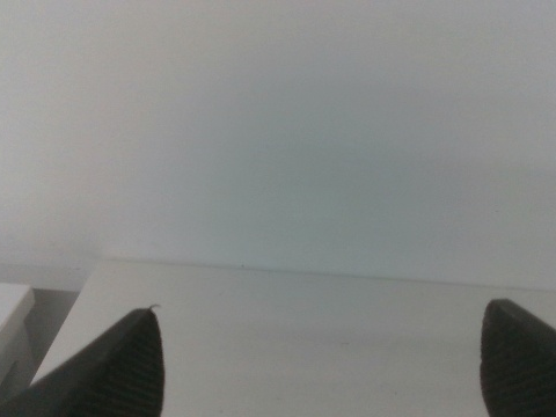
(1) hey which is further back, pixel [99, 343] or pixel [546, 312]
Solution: In this photo, of pixel [99, 343] and pixel [546, 312], the more distant one is pixel [546, 312].
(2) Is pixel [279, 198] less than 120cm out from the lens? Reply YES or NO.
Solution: YES
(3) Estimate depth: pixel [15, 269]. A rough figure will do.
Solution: The range from the camera to pixel [15, 269] is 65cm.
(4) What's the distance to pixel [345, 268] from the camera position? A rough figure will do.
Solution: Pixel [345, 268] sits 64cm from the camera.
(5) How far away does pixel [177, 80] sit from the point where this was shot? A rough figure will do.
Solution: The distance between the lens and pixel [177, 80] is 55cm.
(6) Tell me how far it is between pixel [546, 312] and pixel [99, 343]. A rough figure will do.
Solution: distance from pixel [546, 312] to pixel [99, 343] is roughly 65cm
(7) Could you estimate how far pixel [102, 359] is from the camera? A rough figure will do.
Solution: The camera sees pixel [102, 359] at a depth of 9cm.
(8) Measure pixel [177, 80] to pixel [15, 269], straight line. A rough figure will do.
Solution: Measured point to point, pixel [177, 80] and pixel [15, 269] are 31cm apart.
